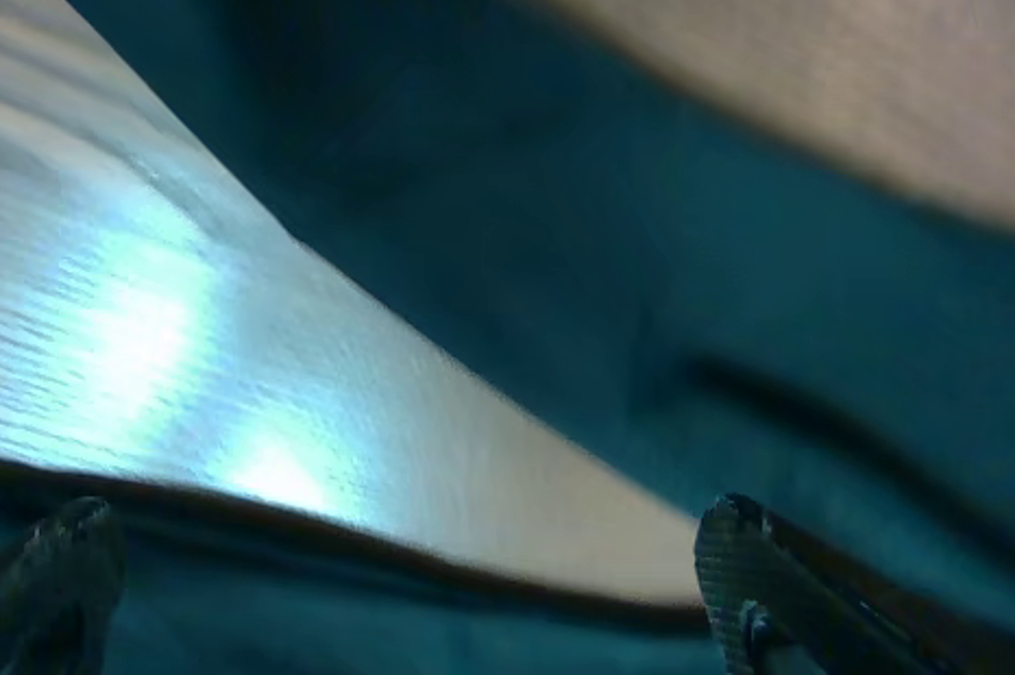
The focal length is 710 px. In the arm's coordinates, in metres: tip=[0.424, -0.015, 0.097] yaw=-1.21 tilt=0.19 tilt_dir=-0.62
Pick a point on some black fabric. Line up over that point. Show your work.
Black fabric: pixel (811, 349)
Spot straight below the gripper: (348, 269)
Error right in the picture ≈ 0.150 m
Error up in the picture ≈ -0.033 m
Picture right, in the arm's axes = (cos(yaw), sin(yaw)) = (cos(-1.21), sin(-1.21)) = (0.353, -0.936)
Picture up, in the arm's axes = (-sin(yaw), cos(yaw)) = (0.936, 0.353)
Move = error right × picture right + error up × picture up = 0.150 × (0.353, -0.936) + (-0.033) × (0.936, 0.353) = (0.022, -0.152) m
New position = tip + move = (0.424, -0.015) + (0.022, -0.152) = (0.446, -0.167) m
Distance to move = √(0.022² + (-0.152)²) = 0.154 m
Lined up already (within 0.02 m)? 0.154 ≥ 0.02, so no
